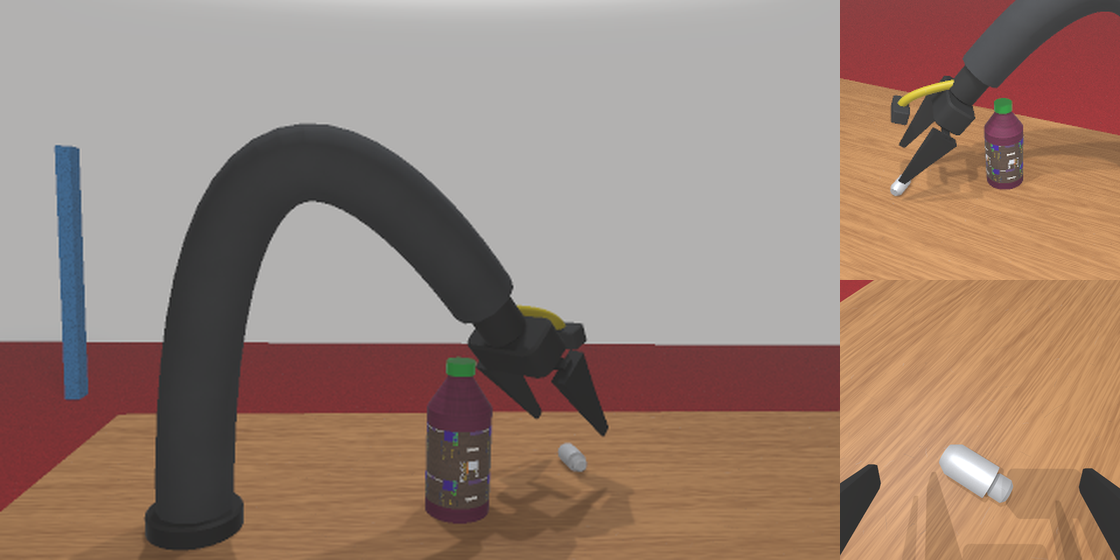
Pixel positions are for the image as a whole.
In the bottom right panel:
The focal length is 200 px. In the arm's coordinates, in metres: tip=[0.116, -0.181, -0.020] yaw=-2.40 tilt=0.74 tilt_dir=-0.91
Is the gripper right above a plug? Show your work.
Plug: at (975, 473)
Going straight down, the gripper lands at: (975, 481)
Offset right in the picture ≈ -0.001 m
Offset up in the picture ≈ 0.005 m
Picture right, in the arm's axes = (cos(yaw), sin(yaw)) = (cos(-2.40), sin(-2.40)) = (-0.737, -0.675)
Picture up, in the arm's axes = (-sin(yaw), cos(yaw)) = (0.675, -0.737)
Move = offset right × picture right + offset up × picture up = -0.001 × (-0.737, -0.675) + 0.005 × (0.675, -0.737) = (0.004, -0.003) m
Goal = tip + move = (0.116, -0.181) + (0.004, -0.003) = (0.120, -0.184) m
Length of the move = √(0.004² + (-0.003)²) = 0.005 m
Lined up (within 0.02 m)? 0.005 < 0.02, so yes
